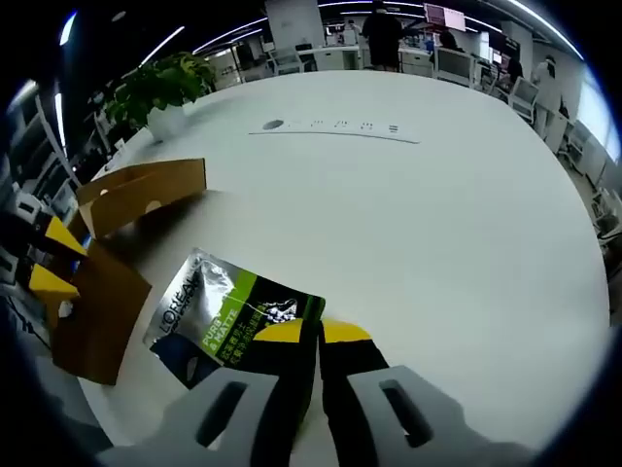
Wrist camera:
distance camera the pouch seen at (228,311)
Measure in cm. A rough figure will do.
14
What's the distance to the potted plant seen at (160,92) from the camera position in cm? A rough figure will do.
36
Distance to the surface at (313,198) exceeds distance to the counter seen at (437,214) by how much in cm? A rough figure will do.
4
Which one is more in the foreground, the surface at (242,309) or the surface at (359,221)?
surface at (242,309)
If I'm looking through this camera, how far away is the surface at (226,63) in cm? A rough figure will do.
368
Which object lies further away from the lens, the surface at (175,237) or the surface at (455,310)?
surface at (175,237)
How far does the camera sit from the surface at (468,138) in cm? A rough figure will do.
24
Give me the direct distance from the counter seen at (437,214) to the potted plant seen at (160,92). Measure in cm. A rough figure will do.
70
